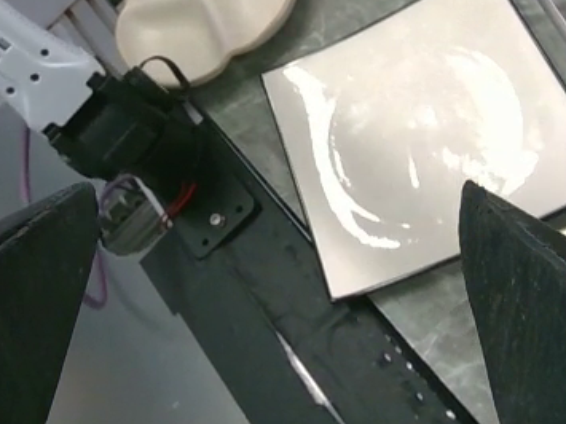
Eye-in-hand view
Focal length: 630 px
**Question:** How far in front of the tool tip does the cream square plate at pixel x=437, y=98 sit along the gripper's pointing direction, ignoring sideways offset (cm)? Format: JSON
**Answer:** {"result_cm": 24.7}

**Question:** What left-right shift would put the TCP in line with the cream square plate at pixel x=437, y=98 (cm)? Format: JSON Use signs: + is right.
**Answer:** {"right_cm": 11.3}

